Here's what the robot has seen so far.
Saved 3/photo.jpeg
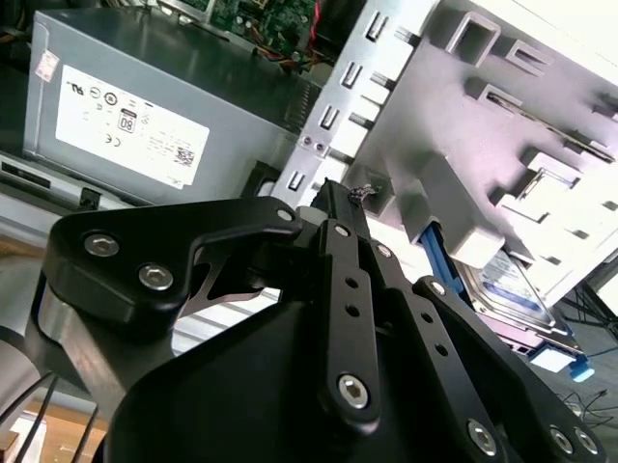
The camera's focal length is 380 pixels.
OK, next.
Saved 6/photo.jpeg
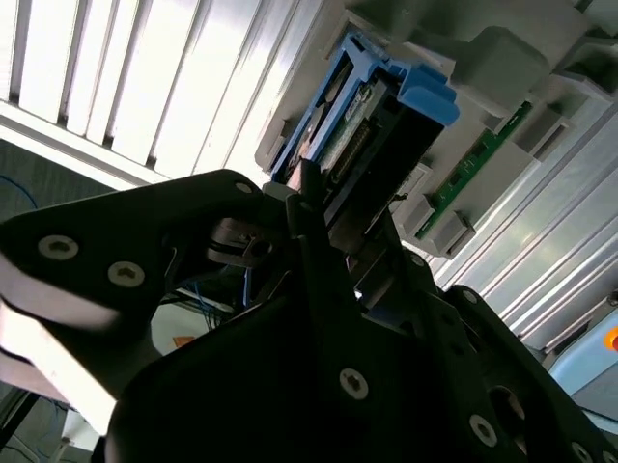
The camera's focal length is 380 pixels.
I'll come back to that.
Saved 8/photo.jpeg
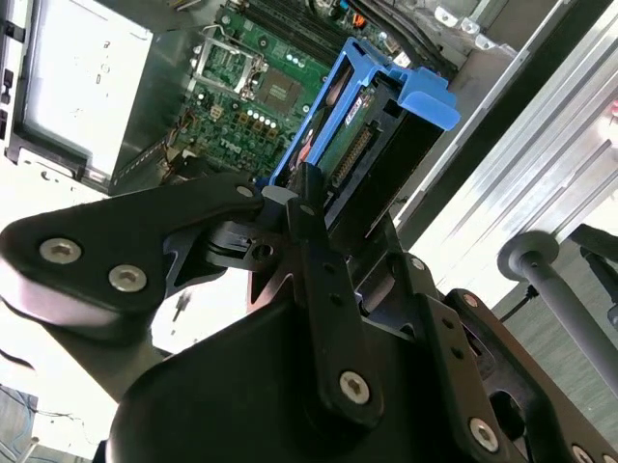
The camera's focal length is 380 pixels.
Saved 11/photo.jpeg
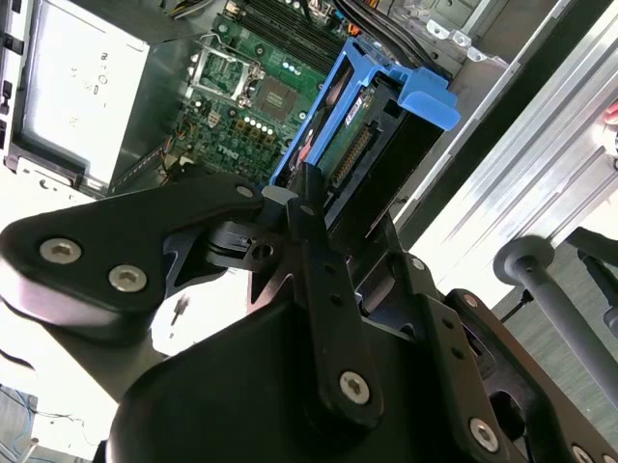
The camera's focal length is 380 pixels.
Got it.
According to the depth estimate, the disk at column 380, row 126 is 12.9 centimetres from the camera.
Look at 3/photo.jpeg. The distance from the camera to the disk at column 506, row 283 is 31.9 centimetres.
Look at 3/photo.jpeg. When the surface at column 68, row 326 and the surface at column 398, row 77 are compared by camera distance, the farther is the surface at column 398, row 77.
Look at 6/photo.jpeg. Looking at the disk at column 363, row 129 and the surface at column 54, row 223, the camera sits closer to the surface at column 54, row 223.
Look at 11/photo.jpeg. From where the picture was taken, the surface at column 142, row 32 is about 29.0 centimetres away.
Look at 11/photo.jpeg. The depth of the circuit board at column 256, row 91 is 42.3 centimetres.
